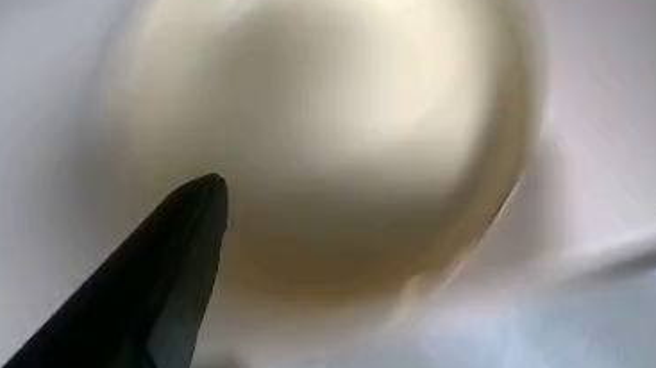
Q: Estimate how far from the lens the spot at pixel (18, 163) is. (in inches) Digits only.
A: 10.8
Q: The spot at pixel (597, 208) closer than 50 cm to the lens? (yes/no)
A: Yes
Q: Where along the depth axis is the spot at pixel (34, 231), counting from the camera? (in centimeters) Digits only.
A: 26.2
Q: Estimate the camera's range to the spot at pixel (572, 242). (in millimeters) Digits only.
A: 190
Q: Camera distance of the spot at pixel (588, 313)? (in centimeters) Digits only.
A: 53.8
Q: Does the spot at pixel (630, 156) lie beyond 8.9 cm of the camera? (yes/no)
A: Yes
